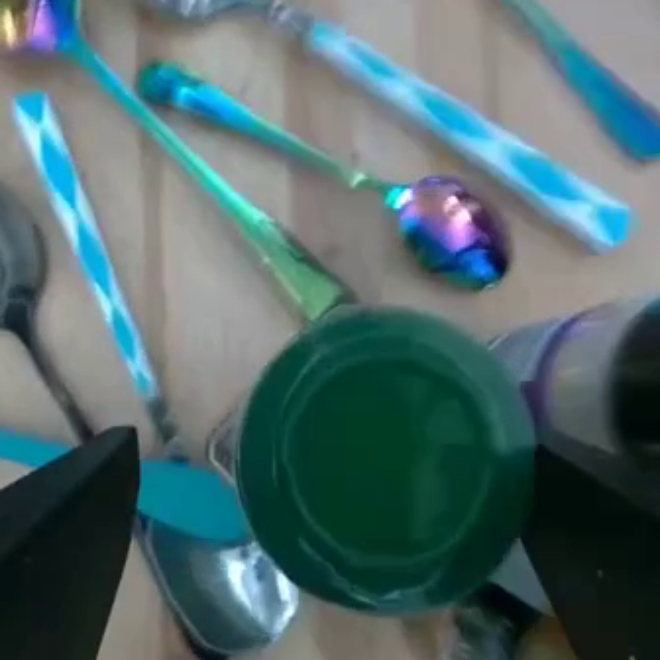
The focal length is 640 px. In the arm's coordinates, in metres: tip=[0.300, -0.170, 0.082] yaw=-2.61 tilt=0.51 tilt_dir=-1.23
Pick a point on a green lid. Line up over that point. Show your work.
Green lid: pixel (384, 435)
Spot straight below the gripper: (315, 443)
Gap right in the picture ≈ 0.007 m
Gap up in the picture ≈ 0.002 m
Picture right, in the arm's axes = (cos(yaw), sin(yaw)) = (cos(-2.61), sin(-2.61)) = (-0.862, -0.507)
Picture up, in the arm's axes = (-sin(yaw), cos(yaw)) = (0.507, -0.862)
Move = gap right × picture right + gap up × picture up = 0.007 × (-0.862, -0.507) + 0.002 × (0.507, -0.862) = (-0.005, -0.005) m
New position = tip + move = (0.300, -0.170) + (-0.005, -0.005) = (0.295, -0.175) m
Length of the move = √((-0.005)² + (-0.005)²) = 0.007 m
Lined up already (within 0.02 m)? 0.007 < 0.02, so yes
